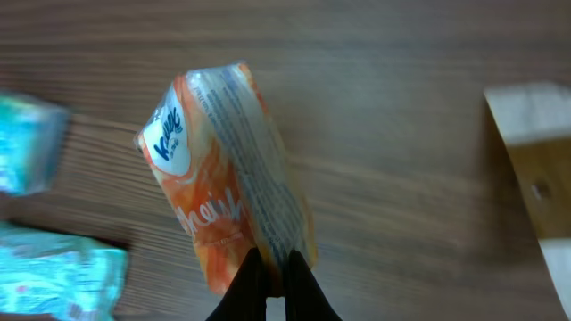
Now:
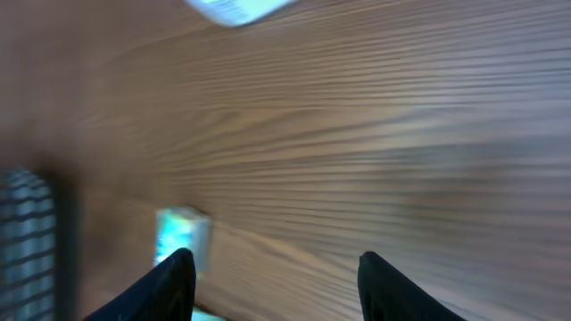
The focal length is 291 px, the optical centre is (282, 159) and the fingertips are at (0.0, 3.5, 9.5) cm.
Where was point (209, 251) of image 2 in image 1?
[65, 149]
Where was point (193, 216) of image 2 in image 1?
[38, 102]
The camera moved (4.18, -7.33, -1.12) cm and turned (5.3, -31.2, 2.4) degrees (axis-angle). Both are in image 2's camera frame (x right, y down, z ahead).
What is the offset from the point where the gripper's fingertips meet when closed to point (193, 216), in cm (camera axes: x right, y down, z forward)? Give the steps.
In image 1: (38, 102)
Lens distortion: small
Corrected for the turn = (38, 102) rotated by (-5.3, 31.2, -2.4) degrees = (237, 145)
Shift in y = 145 - 216 = -71 px
Pixels from centre = 145 - 159 = -14 px
Depth = (focal length * move down - pixels from centre * move ahead) / shift = (291 * (-7.33) - (-14) * (-1.12)) / (-71) = (-2133.03 - 15.68) / (-71) = -2148.71 / (-71) = 30.3 cm
Right of the camera = (x - centre x) * depth / focal length = (193 - 282) * 30.3 / 291 = -9.3 cm
Down from the camera = (y - centre y) * depth / focal length = (216 - 159) * 30.3 / 291 = 5.9 cm
Offset = (right, down, depth) - fingertips = (-9.3, 5.9, 30.3) - (0.0, 3.5, 9.5) = (-9.3, 2.4, 20.8) cm
Is that point where the fingertips would close? no
